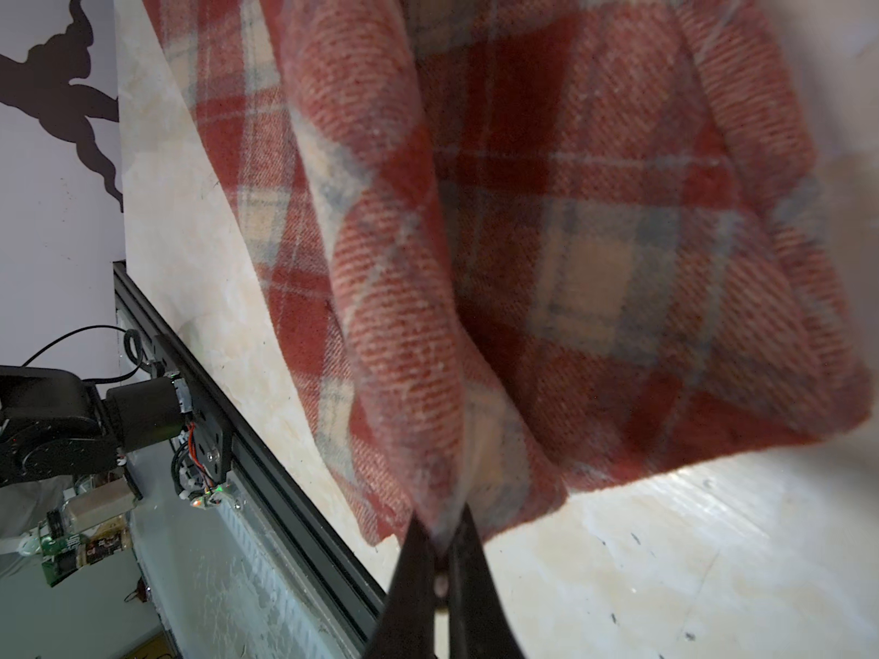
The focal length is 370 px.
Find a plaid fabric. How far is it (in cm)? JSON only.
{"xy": [519, 186], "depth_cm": 12.5}
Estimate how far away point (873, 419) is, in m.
0.096
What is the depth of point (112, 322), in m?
0.634
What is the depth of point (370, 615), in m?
0.249
